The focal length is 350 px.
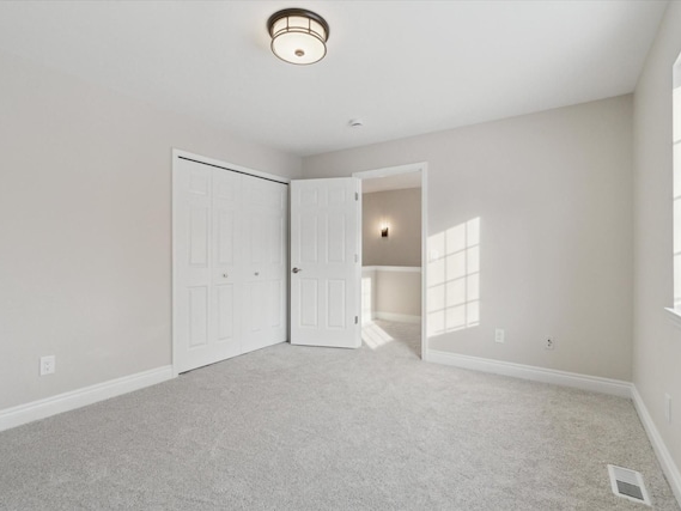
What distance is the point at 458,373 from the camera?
3.29 meters

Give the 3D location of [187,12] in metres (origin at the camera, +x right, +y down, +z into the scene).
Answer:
(-0.82, -1.31, 1.93)

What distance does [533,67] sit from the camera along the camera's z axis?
242cm

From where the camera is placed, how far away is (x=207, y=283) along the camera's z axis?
3.62 metres

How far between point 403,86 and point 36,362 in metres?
3.27

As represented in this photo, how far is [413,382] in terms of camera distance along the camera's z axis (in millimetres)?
3095

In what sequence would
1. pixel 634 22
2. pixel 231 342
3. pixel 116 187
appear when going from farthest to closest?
1. pixel 231 342
2. pixel 116 187
3. pixel 634 22

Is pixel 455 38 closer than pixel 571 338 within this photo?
Yes

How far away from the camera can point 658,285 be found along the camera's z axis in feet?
6.63

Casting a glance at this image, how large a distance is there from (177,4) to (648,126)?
2.93 m

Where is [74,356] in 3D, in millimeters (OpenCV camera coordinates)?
(-1941, 737, 2637)

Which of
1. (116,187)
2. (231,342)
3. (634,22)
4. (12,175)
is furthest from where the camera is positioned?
(231,342)

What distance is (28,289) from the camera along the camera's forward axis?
2410mm

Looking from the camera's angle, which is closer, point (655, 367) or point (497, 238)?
point (655, 367)

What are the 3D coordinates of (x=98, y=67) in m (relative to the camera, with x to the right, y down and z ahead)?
(-1.68, -1.31, 2.51)

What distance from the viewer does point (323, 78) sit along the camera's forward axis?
2.61 metres

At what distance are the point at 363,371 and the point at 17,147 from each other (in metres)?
3.13

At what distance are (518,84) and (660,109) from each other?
0.94 m

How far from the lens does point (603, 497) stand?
62.6 inches

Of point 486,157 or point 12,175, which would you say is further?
point 486,157

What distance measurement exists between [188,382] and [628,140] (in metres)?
4.14

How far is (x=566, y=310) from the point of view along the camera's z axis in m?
2.98

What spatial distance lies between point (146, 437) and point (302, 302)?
241cm
